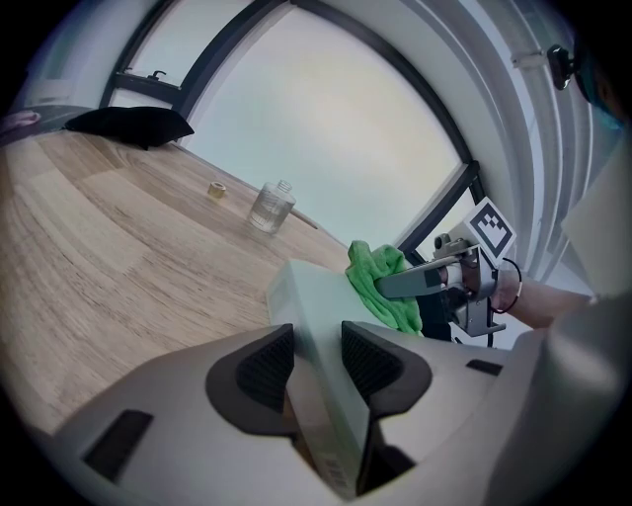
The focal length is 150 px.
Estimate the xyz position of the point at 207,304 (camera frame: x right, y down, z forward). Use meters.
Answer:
(-0.097, 0.047, 0.113)

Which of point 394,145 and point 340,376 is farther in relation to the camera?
point 394,145

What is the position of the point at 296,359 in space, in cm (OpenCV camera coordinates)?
(-1.6, 8.6, 10.6)

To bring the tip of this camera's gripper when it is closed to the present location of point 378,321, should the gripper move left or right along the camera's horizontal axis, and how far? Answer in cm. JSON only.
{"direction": "right", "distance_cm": 6.5}

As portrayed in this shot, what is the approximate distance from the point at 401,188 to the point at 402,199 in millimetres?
65

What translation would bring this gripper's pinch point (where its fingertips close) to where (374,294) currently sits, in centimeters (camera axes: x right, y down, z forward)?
(6.2, -0.5, 5.7)

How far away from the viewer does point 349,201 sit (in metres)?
0.746

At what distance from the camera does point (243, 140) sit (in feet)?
1.764

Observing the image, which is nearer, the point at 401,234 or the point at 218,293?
the point at 218,293

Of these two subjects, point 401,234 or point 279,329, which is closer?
point 279,329

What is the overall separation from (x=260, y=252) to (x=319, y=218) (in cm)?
60.1

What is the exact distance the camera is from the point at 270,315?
0.146 meters

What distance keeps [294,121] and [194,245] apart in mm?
685

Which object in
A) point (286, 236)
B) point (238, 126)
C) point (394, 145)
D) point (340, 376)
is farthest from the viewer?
point (394, 145)

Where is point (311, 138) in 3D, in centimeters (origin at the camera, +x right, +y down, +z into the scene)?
(-1.9, -51.3, 57.2)

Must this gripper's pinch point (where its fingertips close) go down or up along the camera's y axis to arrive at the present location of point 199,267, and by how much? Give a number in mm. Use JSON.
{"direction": "up", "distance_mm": 39}

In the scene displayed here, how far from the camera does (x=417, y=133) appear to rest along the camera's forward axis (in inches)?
22.55

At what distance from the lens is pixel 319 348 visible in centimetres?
10.3

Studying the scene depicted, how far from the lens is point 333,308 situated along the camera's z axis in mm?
135

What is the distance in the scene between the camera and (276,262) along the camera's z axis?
0.735ft

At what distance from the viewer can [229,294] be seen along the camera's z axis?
0.137 meters

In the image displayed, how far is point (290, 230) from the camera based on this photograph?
344 millimetres

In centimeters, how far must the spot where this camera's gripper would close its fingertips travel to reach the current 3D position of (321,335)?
1.3

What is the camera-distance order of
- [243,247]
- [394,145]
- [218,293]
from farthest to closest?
1. [394,145]
2. [243,247]
3. [218,293]

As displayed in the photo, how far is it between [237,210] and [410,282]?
30.4 cm

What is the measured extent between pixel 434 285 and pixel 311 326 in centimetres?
13.7

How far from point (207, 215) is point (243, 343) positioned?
0.206 metres
